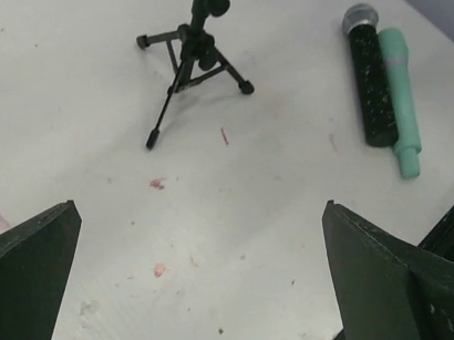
How about the black mic, does it exceed 20 millimeters across? (Y/N)
Answer: Y
Of the two, the small tripod stand @ [199, 50] and the black mic, which is closest to the camera?
Answer: the small tripod stand
Could you tell me how far apart the black mic @ [360, 22] and the small tripod stand @ [199, 50] really are?
Answer: 294 millimeters
